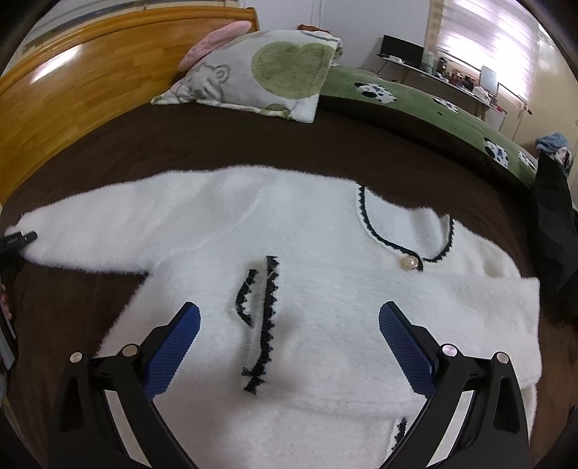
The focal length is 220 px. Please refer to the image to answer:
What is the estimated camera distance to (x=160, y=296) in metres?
0.166

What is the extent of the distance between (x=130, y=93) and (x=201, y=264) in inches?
34.31

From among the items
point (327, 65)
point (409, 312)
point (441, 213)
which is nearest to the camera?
point (409, 312)

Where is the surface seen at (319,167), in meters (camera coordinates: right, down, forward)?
(0.052, -0.122, 0.357)

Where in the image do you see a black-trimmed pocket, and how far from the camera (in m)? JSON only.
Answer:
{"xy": [261, 317], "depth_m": 0.172}

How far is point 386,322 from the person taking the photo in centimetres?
10.0

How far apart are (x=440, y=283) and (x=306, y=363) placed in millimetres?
174

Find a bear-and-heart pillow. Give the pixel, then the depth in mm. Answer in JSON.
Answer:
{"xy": [264, 72], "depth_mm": 502}

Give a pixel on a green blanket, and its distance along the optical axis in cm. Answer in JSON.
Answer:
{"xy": [415, 105], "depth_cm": 45.9}

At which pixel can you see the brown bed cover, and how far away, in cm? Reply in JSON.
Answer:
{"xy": [217, 144], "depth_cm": 39.3}

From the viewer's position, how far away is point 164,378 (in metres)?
0.064

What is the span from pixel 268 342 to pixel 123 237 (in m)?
0.208

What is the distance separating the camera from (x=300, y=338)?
162 millimetres

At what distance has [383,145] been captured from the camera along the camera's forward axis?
1.501 feet

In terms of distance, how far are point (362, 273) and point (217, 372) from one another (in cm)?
15.9

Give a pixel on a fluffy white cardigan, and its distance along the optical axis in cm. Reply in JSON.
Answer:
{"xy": [325, 289], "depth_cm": 19.5}

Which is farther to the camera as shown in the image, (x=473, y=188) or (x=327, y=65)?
(x=327, y=65)

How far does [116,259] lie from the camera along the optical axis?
7.66 inches

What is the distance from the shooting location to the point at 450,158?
0.465 meters

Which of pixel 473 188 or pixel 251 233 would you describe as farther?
pixel 473 188

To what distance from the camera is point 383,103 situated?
48.5cm

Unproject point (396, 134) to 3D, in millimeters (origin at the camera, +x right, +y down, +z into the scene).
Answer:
(304, -299, 520)
